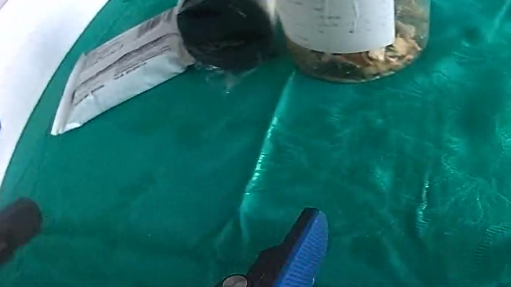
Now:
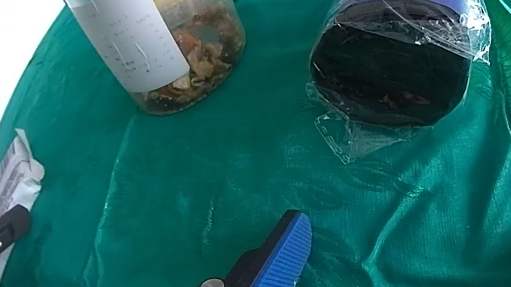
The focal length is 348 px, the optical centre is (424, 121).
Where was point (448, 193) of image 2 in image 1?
out of view
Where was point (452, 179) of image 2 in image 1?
out of view
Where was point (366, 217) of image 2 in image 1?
out of view
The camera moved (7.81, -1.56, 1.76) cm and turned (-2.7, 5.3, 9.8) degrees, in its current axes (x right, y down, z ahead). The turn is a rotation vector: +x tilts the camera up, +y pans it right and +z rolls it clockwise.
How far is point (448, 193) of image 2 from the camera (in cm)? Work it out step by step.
Same point in image 1: out of view, so can't triangulate
Depth by eye: about 12.5 cm
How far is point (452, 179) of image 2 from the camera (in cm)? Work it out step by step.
Same point in image 1: out of view, so can't triangulate
Depth by eye: about 12.8 cm
